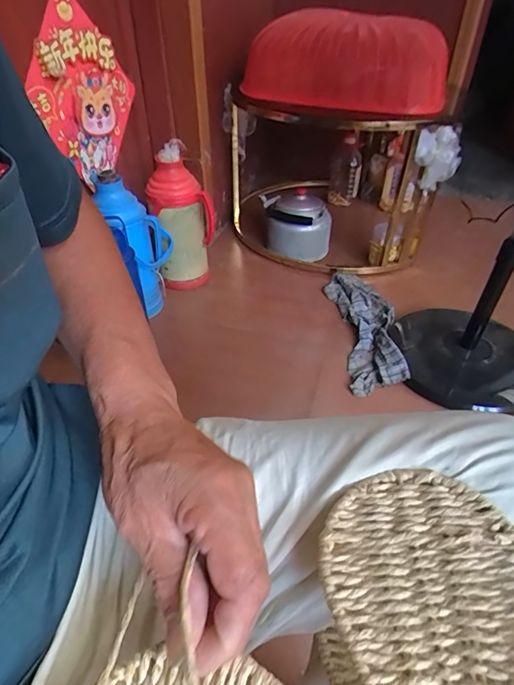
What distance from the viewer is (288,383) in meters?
1.071

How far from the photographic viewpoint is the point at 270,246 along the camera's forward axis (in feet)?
4.677

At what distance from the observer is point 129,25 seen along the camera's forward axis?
1069 millimetres

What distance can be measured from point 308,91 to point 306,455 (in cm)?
117.2

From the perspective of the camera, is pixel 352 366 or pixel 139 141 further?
pixel 139 141

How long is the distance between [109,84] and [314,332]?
0.808 meters

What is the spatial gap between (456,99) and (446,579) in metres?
1.530

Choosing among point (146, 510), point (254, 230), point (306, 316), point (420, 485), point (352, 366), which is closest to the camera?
point (146, 510)

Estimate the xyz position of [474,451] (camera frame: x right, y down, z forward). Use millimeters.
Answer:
(141, 70, 273)

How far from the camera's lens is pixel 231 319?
1.301m

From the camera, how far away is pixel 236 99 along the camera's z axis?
4.200 ft

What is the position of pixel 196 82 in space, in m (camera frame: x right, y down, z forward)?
(-0.167, -0.716, 1.160)

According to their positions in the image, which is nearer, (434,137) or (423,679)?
(423,679)

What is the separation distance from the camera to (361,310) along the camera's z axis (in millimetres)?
1208

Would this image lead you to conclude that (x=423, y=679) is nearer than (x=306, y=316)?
Yes

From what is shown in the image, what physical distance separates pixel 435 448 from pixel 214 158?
1374 mm

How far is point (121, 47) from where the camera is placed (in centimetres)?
108.4

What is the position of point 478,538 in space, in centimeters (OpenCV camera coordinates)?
(12.5, 11.0, 23.7)

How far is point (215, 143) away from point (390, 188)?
0.758 metres

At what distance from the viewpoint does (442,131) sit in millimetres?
1070

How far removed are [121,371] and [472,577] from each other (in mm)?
237

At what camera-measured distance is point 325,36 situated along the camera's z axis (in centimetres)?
107.8

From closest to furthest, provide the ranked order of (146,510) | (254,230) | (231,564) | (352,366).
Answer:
(231,564) → (146,510) → (352,366) → (254,230)
